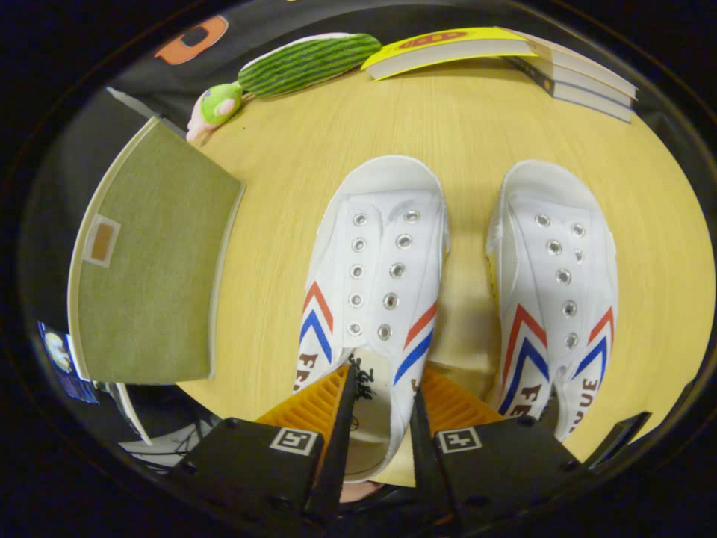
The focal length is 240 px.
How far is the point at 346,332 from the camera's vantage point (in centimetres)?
13.7

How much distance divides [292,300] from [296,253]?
0.154 feet

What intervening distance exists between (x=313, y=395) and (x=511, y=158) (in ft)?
0.82

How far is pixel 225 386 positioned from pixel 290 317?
0.468 ft

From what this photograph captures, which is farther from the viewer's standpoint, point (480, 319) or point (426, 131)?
point (426, 131)

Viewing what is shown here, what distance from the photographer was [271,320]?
0.20 metres

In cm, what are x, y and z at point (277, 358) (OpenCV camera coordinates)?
(-7.4, 9.1, 19.3)

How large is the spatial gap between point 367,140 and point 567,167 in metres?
0.21

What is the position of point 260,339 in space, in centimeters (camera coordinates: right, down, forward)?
(-9.4, 7.5, 20.5)

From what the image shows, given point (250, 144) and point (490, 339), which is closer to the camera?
point (490, 339)

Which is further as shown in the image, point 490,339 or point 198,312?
point 198,312

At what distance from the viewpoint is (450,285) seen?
0.16 m

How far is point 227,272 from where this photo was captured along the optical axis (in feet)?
0.79

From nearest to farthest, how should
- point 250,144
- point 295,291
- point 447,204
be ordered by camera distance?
point 447,204
point 295,291
point 250,144

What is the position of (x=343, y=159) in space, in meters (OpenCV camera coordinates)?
(-0.018, -0.129, 0.224)

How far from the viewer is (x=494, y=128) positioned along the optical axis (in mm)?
173

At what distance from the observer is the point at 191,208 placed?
20.4 cm

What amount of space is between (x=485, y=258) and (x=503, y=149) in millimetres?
125

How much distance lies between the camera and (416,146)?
19.8 centimetres

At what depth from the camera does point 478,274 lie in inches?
6.00

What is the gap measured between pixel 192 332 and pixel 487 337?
0.927ft

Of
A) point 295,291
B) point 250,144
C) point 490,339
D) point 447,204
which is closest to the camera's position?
point 490,339

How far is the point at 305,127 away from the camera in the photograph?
27.5cm
